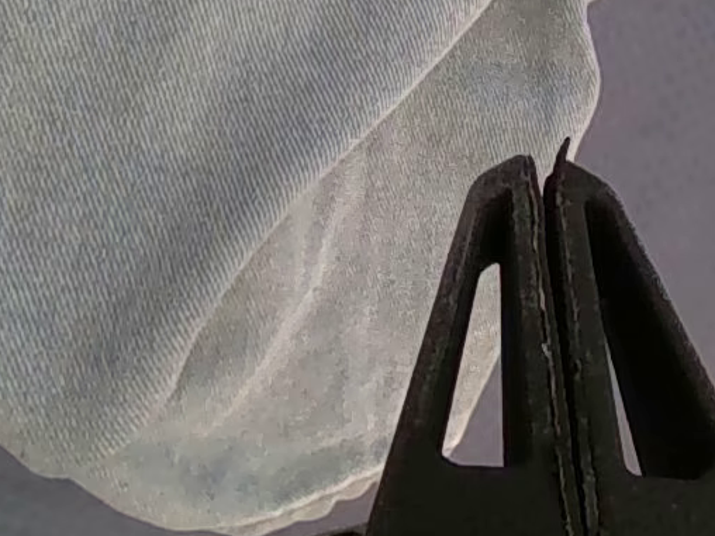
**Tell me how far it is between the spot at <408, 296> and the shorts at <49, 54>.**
It comes to 11.9 centimetres.

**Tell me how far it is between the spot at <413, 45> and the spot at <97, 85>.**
It comes to 7.3 centimetres.

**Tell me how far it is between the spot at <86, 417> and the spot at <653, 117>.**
It comes to 23.3 centimetres.

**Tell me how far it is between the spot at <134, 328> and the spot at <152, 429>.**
It comes to 3.4 centimetres.

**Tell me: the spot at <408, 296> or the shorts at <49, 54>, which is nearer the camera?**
The shorts at <49, 54> is closest.

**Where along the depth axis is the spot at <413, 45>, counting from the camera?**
Estimated at 22.3 centimetres.

